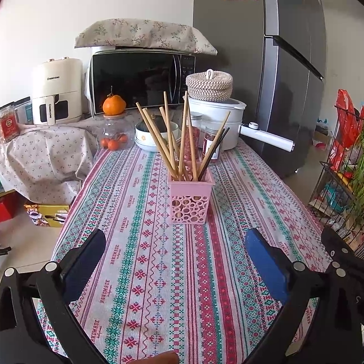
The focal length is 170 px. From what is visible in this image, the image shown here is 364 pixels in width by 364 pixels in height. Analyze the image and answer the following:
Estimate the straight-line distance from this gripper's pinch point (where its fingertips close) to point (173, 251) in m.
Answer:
0.17

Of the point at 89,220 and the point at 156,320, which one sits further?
the point at 89,220

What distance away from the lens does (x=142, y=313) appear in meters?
0.18

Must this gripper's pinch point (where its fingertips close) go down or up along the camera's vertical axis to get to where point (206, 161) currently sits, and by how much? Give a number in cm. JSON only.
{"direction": "up", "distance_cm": 7.3}

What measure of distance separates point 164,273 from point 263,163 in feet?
1.66

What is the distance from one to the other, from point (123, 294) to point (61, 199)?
0.67m

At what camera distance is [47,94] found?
453 millimetres

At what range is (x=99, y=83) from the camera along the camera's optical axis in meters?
0.51

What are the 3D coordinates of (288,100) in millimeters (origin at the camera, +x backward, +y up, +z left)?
(-645, 390, -516)

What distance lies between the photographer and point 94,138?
0.62 m

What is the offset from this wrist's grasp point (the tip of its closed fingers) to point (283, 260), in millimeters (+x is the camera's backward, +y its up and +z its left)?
(57, -6, -58)

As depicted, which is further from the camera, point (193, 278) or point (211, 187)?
point (211, 187)

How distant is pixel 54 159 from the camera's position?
21.81 inches

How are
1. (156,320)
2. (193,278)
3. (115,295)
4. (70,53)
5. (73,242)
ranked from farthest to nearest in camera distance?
1. (70,53)
2. (73,242)
3. (193,278)
4. (115,295)
5. (156,320)

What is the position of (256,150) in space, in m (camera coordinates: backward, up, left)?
(-0.734, 0.147, -0.347)

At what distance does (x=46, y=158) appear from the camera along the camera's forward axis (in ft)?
1.73

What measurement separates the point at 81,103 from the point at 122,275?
72.9cm

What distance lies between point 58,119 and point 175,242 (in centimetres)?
65.0

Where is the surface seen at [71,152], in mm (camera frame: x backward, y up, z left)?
(-589, 121, 447)

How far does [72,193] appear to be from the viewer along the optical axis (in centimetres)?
65.9

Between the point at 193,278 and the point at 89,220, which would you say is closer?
the point at 193,278

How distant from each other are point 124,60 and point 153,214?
1.894ft

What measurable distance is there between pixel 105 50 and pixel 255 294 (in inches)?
31.48

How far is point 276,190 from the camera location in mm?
442

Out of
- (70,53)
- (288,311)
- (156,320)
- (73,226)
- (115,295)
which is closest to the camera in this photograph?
(288,311)

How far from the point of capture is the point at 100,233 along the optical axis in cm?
9.5

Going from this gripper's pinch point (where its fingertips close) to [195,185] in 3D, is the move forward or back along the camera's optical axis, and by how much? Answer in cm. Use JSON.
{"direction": "forward", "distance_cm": 15.0}
